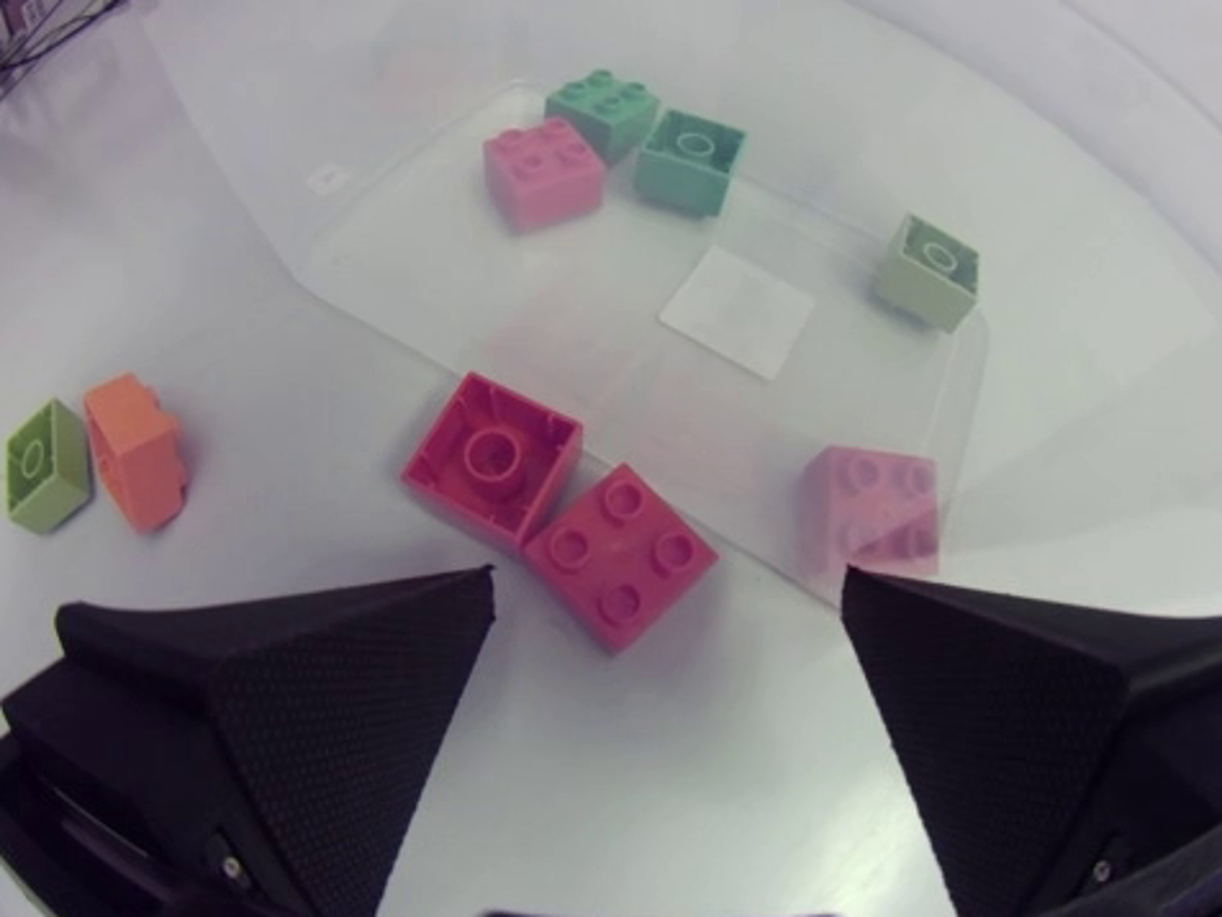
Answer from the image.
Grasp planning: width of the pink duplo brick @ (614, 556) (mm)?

About 31 mm

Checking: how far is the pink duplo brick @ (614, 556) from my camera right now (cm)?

About 12.7 cm

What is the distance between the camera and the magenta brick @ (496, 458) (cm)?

About 13.8 cm

